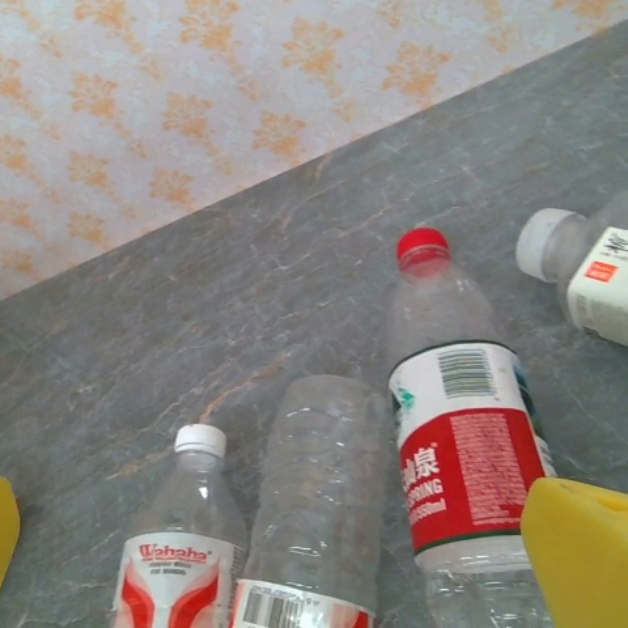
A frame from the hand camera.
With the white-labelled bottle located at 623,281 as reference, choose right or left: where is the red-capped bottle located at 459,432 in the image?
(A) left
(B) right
(A) left
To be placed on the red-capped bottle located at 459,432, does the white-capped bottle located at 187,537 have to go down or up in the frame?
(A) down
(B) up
(B) up
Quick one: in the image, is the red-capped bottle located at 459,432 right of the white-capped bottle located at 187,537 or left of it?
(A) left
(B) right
(B) right
